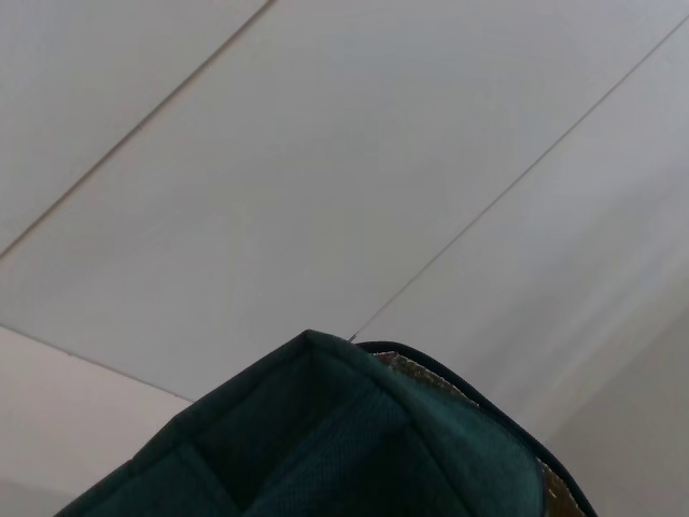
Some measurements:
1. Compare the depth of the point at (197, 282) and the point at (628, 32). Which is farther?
the point at (628, 32)
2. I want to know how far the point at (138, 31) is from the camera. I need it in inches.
13.9 inches
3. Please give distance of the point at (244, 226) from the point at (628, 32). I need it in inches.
16.6 inches
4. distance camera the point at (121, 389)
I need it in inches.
20.1 inches
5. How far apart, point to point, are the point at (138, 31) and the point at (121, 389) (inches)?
10.9 inches
